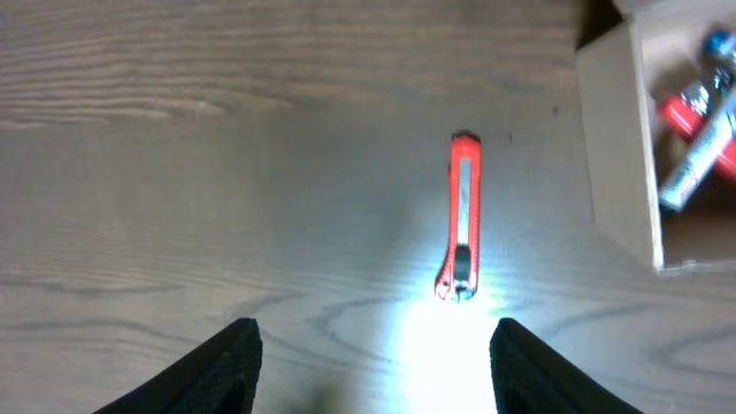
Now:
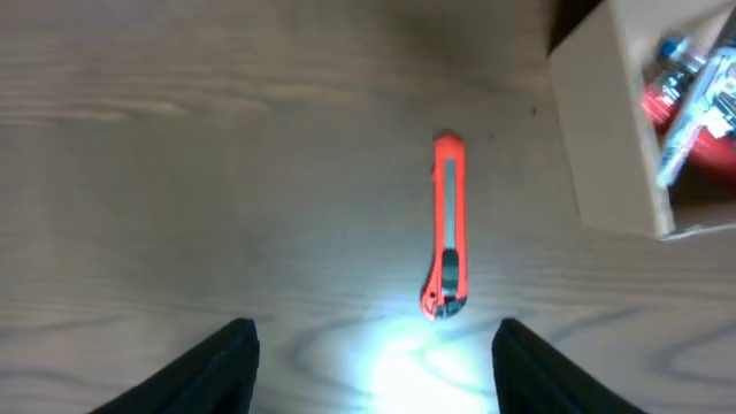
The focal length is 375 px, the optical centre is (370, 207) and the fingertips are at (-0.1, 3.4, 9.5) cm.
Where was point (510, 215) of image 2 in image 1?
[523, 214]
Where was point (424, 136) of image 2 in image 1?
[444, 135]
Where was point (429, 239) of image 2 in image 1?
[444, 233]
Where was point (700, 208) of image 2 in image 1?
[716, 226]
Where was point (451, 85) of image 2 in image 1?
[472, 85]
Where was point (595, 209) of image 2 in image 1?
[607, 217]
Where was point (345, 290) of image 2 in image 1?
[367, 273]
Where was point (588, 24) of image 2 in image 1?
[611, 42]
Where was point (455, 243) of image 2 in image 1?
[468, 239]
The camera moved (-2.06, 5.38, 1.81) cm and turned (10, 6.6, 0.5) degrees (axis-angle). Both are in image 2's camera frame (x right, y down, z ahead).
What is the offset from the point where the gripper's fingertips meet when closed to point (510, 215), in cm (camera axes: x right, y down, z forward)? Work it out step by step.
Same point in image 1: (523, 214)
Lens distortion: small
Without the rotation = (523, 214) rotated by (-10, -6.6, -0.5) degrees = (477, 278)
Shift in y = 278 − 215 = 63 px
Pixels from centre = 278 − 207 = 71 px
Depth = (focal length × move down − pixels from centre × move ahead) ÷ shift = (375 × 5.38 − 71 × 1.81) ÷ 63 = (2017.5 − 128.51) ÷ 63 = 1888.99 ÷ 63 = 30.0 cm
Right of the camera = (x − centre x) × depth ÷ focal length = (510 − 370) × 30.0 ÷ 375 = 11.2 cm
Down from the camera = (y − centre y) × depth ÷ focal length = (215 − 207) × 30.0 ÷ 375 = 0.6 cm
Offset = (right, down, depth) − fingertips = (11.2, 0.6, 30.0) − (-0.1, 3.4, 9.5) = (11.3, -2.8, 20.5) cm
Between the fingers? no
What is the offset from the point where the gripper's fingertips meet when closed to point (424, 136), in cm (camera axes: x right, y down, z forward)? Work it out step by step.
Same point in image 1: (444, 135)
Lens distortion: small
Without the rotation = (444, 135) rotated by (-10, -6.6, -0.5) degrees = (399, 202)
Shift in y = 202 − 136 = 66 px
Pixels from centre = 202 − 207 = -5 px
Depth = (focal length × move down − pixels from centre × move ahead) ÷ shift = (375 × 5.38 − (-5) × 1.81) ÷ 66 = (2017.5 − (-9.05)) ÷ 66 = 2026.55 ÷ 66 = 30.7 cm
Right of the camera = (x − centre x) × depth ÷ focal length = (424 − 370) × 30.7 ÷ 375 = 4.4 cm
Down from the camera = (y − centre y) × depth ÷ focal length = (136 − 207) × 30.7 ÷ 375 = -5.8 cm
Offset = (right, down, depth) − fingertips = (4.4, -5.8, 30.7) − (-0.1, 3.4, 9.5) = (4.5, -9.2, 21.2) cm
Between the fingers? no
